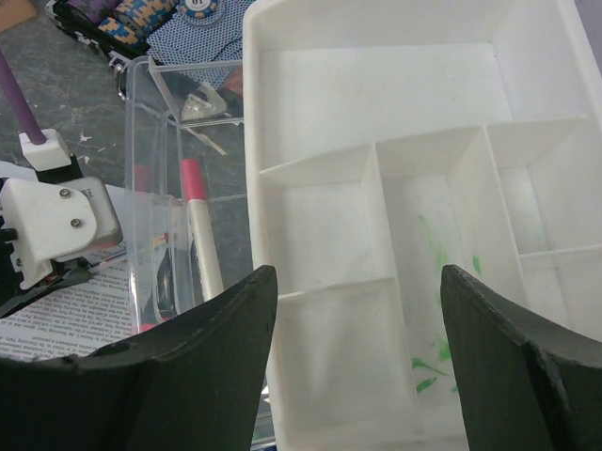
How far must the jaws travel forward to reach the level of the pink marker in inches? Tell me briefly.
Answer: 2.0 inches or so.
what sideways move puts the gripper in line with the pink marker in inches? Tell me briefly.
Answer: Probably 3.6 inches left.
